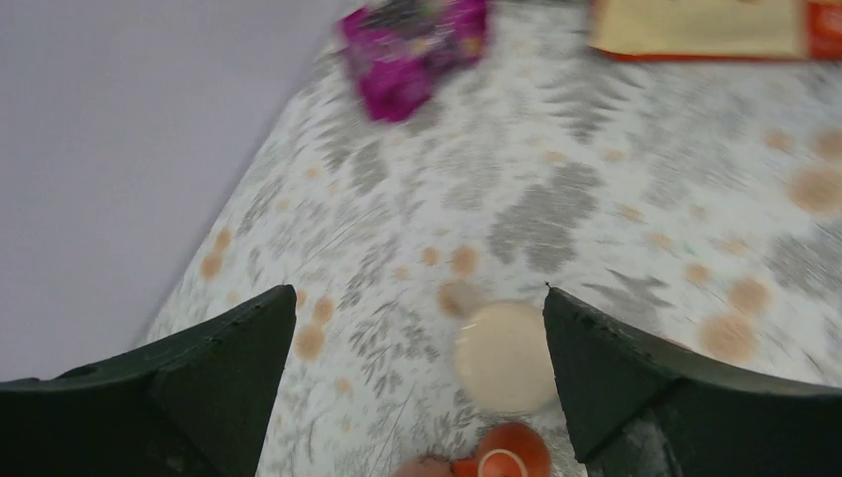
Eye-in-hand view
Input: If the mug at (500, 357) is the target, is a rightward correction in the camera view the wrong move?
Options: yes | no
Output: no
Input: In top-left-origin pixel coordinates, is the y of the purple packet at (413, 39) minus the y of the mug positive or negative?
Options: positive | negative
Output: negative
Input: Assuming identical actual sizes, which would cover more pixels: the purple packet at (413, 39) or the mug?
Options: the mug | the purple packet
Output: the mug
